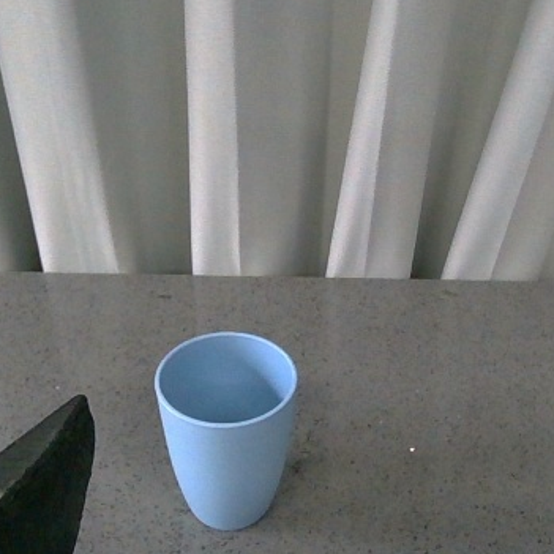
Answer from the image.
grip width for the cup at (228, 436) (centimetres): 7.0
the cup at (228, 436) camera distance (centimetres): 31.7
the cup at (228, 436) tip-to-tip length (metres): 0.118
